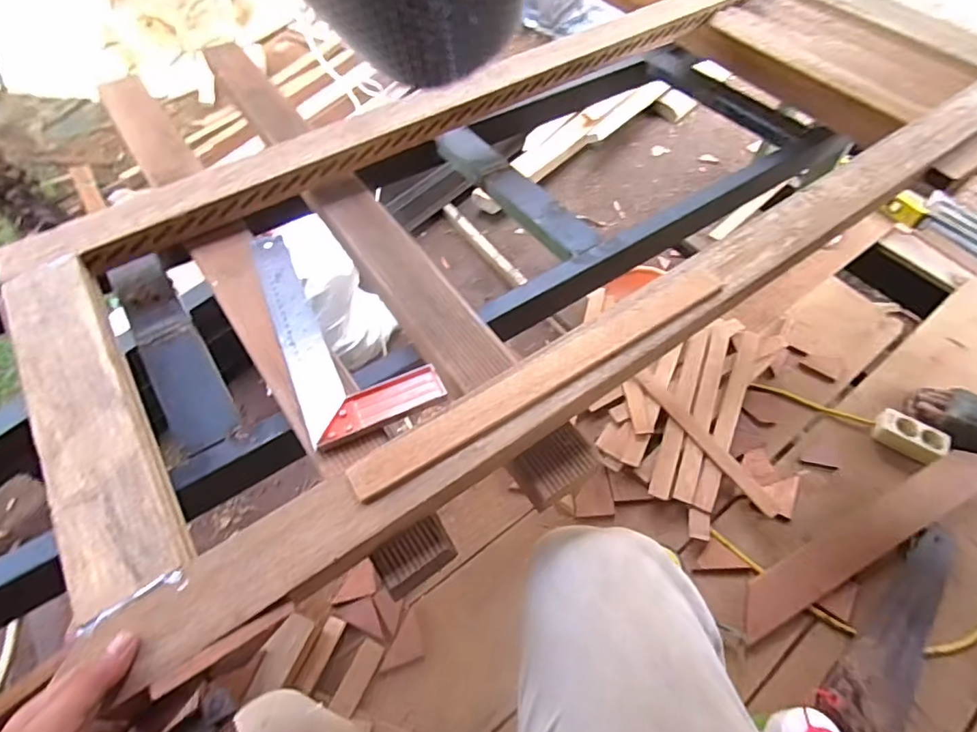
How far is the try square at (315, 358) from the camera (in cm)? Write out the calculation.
Endpoints: (273, 236), (341, 446)
True size ≈ 23.5 cm
Size in the image = √((341 − 273)² + (446 − 236)²) = 221 px
Focal length ≈ 540 px
Depth = focal length × true size ÷ size in the image = 540 × 23.5 ÷ 221 = 57.4 cm
